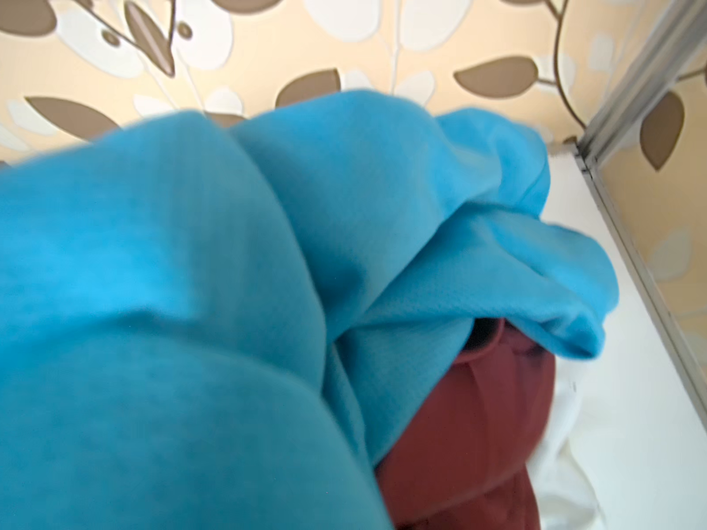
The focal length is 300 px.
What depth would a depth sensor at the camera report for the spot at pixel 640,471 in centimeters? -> 27.4
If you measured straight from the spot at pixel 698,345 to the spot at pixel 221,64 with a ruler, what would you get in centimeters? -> 64.6
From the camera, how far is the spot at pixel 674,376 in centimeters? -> 30.6
